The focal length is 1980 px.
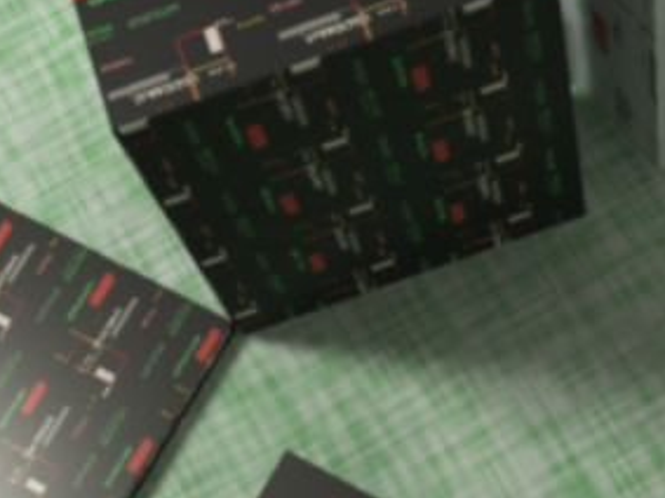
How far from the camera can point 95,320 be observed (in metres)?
0.880

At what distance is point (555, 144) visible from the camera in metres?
0.796

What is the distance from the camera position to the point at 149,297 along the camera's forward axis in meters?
0.880

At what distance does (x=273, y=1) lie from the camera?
69.0cm
